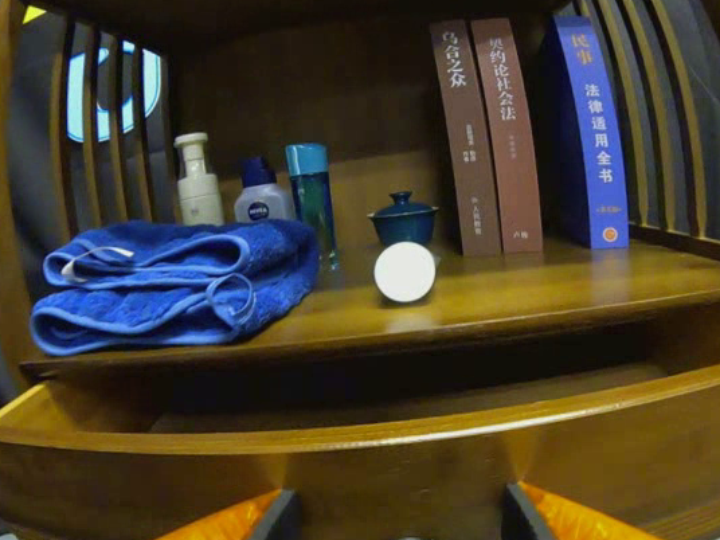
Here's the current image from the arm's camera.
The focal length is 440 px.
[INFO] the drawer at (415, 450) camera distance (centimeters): 12.2
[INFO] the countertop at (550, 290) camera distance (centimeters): 25.0
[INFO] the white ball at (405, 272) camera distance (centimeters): 25.6
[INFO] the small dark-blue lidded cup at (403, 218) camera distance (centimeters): 43.4
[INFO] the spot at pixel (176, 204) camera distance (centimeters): 50.2
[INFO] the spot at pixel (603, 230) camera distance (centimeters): 36.3
